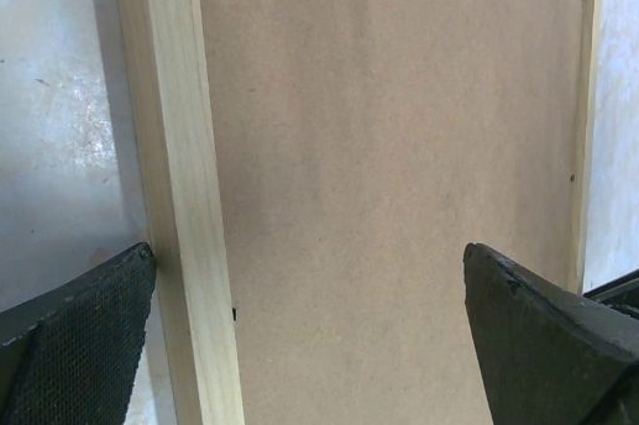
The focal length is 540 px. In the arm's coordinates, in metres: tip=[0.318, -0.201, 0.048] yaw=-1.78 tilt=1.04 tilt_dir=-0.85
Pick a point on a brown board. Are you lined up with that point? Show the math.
Brown board: pixel (392, 6)
Where the gripper would land if lowered straight down: (244, 243)
Offset right in the image ≈ 0.070 m
Offset up in the image ≈ 0.083 m
Image right, in the arm's axes = (cos(yaw), sin(yaw)) = (cos(-1.78), sin(-1.78)) = (-0.208, -0.978)
Image up, in the arm's axes = (-sin(yaw), cos(yaw)) = (0.978, -0.208)
Move = offset right × image right + offset up × image up = 0.070 × (-0.208, -0.978) + 0.083 × (0.978, -0.208) = (0.067, -0.086) m
Target = tip + move = (0.318, -0.201) + (0.067, -0.086) = (0.385, -0.287) m
Distance to move = √(0.067² + (-0.086)²) = 0.109 m
Lined up (within 0.02 m)? 0.109 ≥ 0.02, so no
